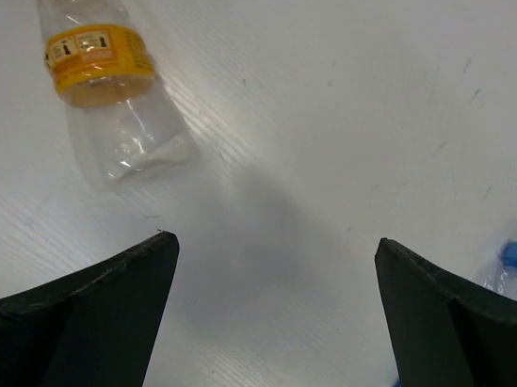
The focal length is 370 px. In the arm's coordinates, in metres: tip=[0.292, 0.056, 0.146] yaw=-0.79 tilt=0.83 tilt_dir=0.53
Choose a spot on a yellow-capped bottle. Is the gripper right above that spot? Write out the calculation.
Yellow-capped bottle: pixel (130, 133)
Spot straight below the gripper: (235, 209)
Gap right in the picture ≈ -0.073 m
Gap up in the picture ≈ 0.054 m
Picture right, in the arm's axes = (cos(yaw), sin(yaw)) = (cos(-0.79), sin(-0.79)) = (0.704, -0.710)
Picture up, in the arm's axes = (-sin(yaw), cos(yaw)) = (0.710, 0.704)
Move = gap right · picture right + gap up · picture up = -0.073 · (0.704, -0.710) + 0.054 · (0.710, 0.704) = (-0.013, 0.090) m
New position = tip + move = (0.292, 0.056) + (-0.013, 0.090) = (0.279, 0.146) m
Distance to move = √((-0.013)² + 0.090²) = 0.091 m
Lined up (within 0.02 m)? 0.091 ≥ 0.02, so no
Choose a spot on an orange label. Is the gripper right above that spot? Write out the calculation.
Orange label: pixel (88, 53)
Spot straight below the gripper: (235, 209)
Gap right in the picture ≈ -0.085 m
Gap up in the picture ≈ 0.092 m
Picture right, in the arm's axes = (cos(yaw), sin(yaw)) = (cos(-0.79), sin(-0.79)) = (0.704, -0.710)
Picture up, in the arm's axes = (-sin(yaw), cos(yaw)) = (0.710, 0.704)
Move = gap right · picture right + gap up · picture up = -0.085 · (0.704, -0.710) + 0.092 · (0.710, 0.704) = (0.005, 0.125) m
New position = tip + move = (0.292, 0.056) + (0.005, 0.125) = (0.297, 0.181) m
Distance to move = √(0.005² + 0.125²) = 0.125 m
Lined up (within 0.02 m)? 0.125 ≥ 0.02, so no
